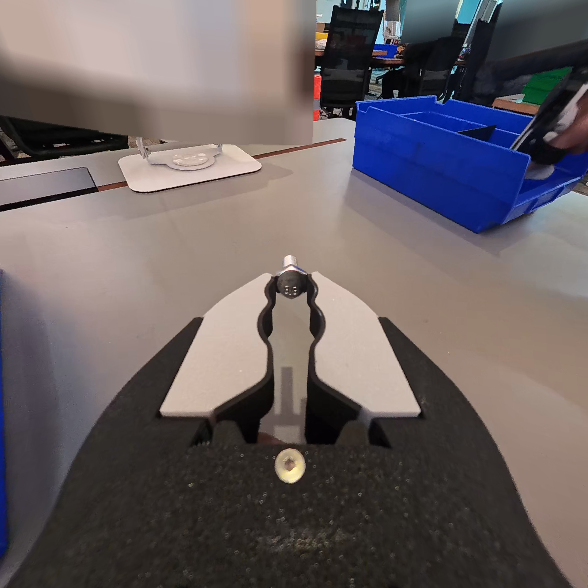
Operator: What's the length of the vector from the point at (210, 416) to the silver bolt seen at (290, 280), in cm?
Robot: 7.9
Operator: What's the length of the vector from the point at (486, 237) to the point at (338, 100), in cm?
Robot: 287.1
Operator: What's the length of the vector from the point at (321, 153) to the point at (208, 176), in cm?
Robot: 25.8
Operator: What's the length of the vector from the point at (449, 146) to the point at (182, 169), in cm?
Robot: 41.0
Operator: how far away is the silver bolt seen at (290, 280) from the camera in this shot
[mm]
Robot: 129
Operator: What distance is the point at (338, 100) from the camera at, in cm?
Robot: 249.8
